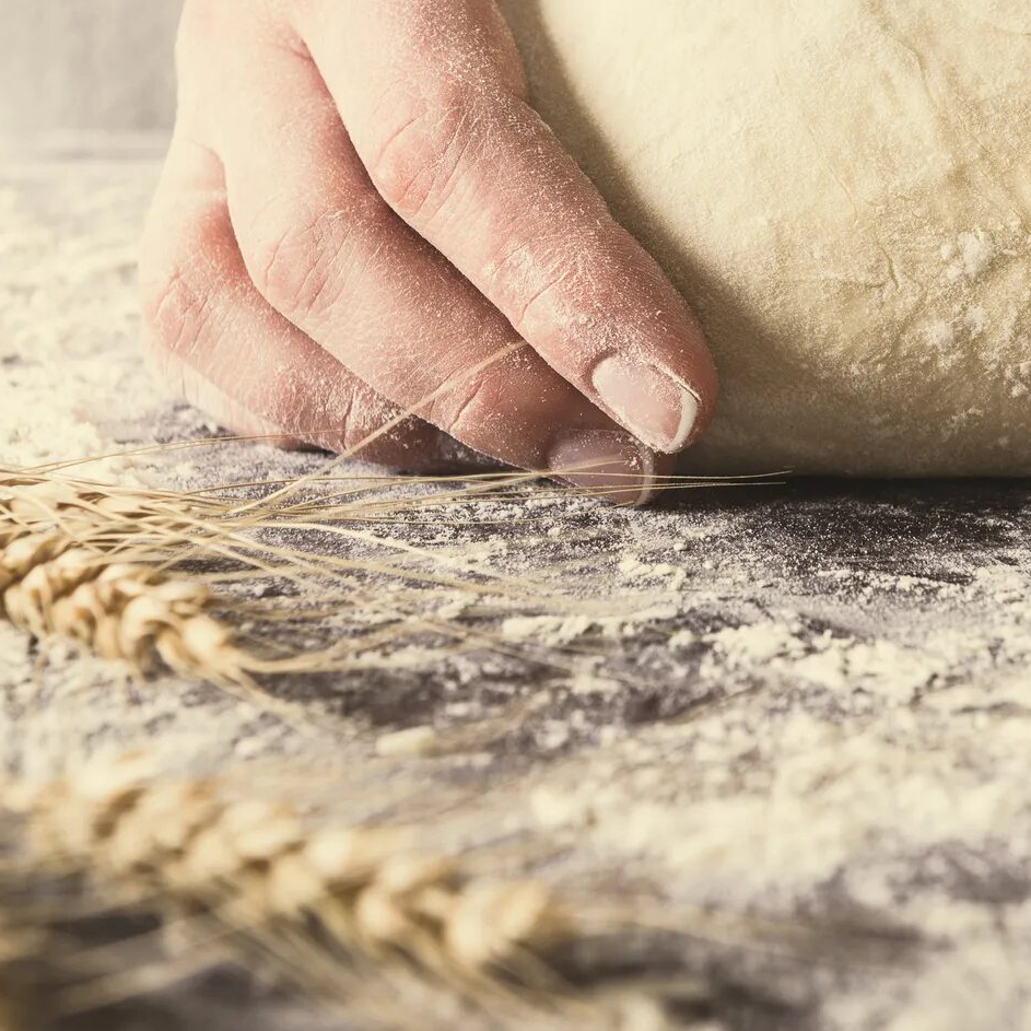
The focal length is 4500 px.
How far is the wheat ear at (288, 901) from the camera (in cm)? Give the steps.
Endpoints: (6, 803), (566, 955)
True size: about 7.5 cm
Size in the image = sqrt((566 - 6)^2 + (955 - 803)^2) = 580 px
Distance = focal length * true size / size in the image = 4500 * 7.5 / 580 = 58.2 cm
